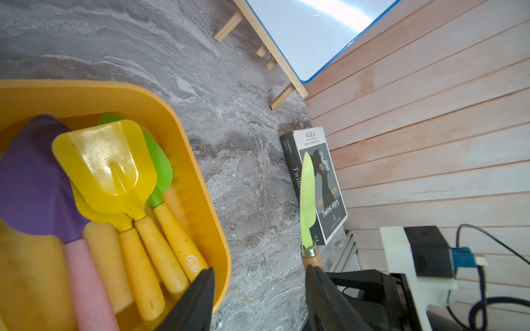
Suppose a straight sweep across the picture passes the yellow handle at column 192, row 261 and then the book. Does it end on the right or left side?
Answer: right
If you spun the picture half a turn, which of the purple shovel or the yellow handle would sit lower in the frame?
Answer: the purple shovel
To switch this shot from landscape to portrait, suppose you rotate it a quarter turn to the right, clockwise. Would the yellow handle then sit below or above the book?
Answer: above
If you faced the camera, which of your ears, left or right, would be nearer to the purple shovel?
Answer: right
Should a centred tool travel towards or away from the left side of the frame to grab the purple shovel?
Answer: towards
